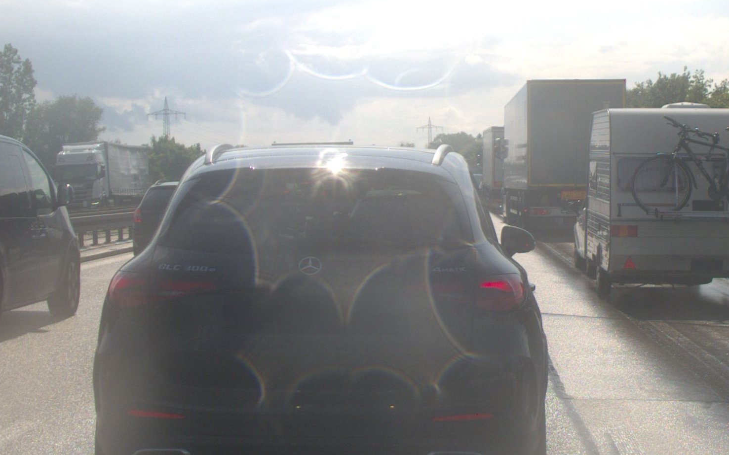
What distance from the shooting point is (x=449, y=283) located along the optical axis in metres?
6.39

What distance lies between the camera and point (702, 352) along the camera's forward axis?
65.4 ft

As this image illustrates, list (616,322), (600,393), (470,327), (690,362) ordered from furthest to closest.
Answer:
(690,362) → (616,322) → (600,393) → (470,327)

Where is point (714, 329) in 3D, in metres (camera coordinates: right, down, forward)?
(4.10, 1.19, 19.84)

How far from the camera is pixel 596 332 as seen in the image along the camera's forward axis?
55.0 feet

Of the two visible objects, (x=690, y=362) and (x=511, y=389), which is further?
(x=690, y=362)

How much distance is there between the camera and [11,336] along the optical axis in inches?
634

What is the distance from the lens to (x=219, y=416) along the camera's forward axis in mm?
6291

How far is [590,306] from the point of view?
20.1m

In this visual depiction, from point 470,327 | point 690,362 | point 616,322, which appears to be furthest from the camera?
point 690,362

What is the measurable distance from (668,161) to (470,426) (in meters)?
13.8

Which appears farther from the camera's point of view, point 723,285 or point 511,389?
point 723,285

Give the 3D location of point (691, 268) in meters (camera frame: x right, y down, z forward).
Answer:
(3.87, 0.48, 19.98)

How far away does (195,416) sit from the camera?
20.7ft

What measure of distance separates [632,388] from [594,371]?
0.98 meters

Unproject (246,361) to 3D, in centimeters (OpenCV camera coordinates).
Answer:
(-44, 50, 636)

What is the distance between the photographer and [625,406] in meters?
11.4

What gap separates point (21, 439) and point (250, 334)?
415 centimetres

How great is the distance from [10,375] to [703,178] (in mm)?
9632

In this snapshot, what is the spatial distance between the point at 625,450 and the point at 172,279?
156 inches

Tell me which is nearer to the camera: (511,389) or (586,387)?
(511,389)

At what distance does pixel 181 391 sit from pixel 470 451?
1.09 metres

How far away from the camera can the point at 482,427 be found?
6.24m
